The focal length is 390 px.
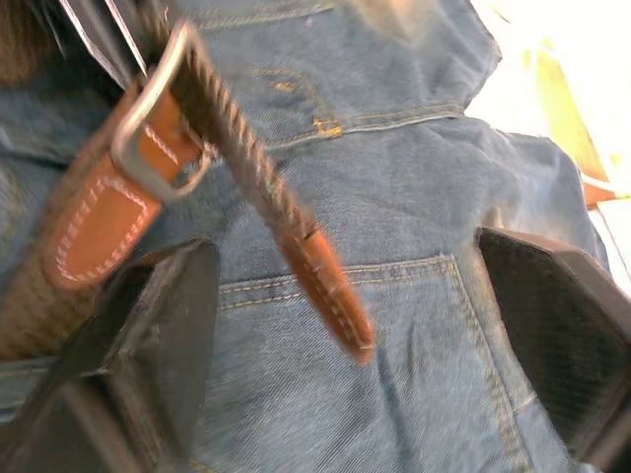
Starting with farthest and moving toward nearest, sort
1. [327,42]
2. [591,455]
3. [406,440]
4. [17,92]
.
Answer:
[327,42], [406,440], [17,92], [591,455]

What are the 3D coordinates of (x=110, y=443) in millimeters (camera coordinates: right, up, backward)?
(-30, -31, -56)

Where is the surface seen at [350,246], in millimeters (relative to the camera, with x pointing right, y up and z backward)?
(17, -7, -193)

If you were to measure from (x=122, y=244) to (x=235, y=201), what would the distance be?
6.8 centimetres

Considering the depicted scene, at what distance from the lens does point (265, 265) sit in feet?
0.525

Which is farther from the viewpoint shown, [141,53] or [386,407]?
[386,407]

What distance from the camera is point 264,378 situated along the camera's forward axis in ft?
0.484

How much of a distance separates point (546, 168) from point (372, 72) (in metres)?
0.204

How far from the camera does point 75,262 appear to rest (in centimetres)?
9.1

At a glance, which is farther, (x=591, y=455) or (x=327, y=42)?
(x=327, y=42)

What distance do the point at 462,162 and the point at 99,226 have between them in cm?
24.0

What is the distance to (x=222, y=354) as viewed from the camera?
14.0cm

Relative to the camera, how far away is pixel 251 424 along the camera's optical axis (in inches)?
5.45

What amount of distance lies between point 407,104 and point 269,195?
201 millimetres

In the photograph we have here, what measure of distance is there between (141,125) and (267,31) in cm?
15.4

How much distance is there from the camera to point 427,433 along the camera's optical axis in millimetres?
181

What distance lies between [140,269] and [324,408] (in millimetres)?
114

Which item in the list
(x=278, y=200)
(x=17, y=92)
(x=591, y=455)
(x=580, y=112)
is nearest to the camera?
(x=591, y=455)

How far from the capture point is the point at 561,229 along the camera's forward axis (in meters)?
0.335

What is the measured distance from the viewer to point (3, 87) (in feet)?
0.392

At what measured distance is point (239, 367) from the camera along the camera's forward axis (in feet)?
0.470

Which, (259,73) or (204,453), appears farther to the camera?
(259,73)

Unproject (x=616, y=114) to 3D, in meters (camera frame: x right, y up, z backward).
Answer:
(0.365, 0.143, -0.463)
